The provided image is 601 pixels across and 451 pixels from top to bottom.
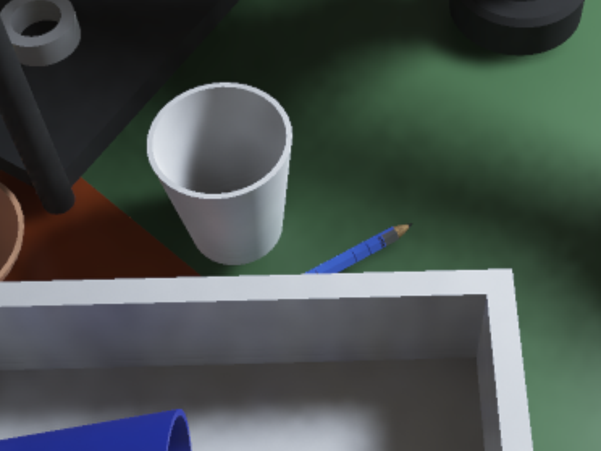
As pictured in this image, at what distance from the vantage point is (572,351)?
59.2cm

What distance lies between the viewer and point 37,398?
0.595m

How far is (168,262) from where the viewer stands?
63.8 cm

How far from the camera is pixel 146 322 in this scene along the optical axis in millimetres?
557

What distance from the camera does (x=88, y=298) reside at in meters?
0.542

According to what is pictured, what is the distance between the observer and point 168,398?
59.0 centimetres
